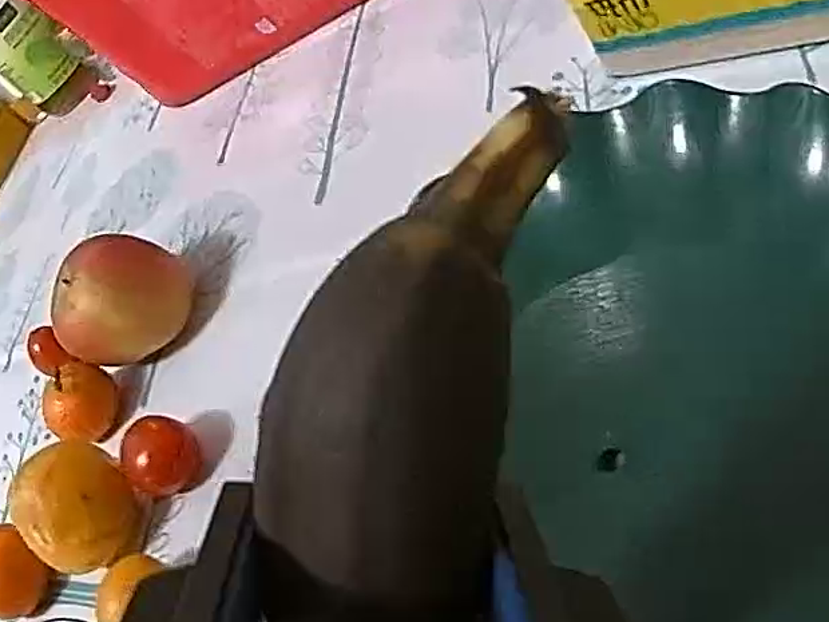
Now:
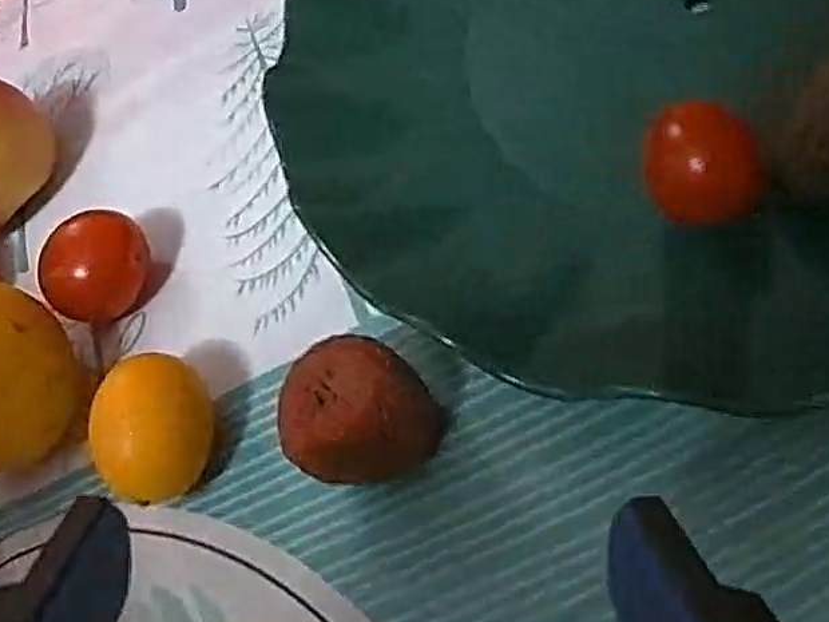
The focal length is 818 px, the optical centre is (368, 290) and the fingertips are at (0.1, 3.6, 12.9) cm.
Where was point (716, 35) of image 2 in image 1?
[612, 507]
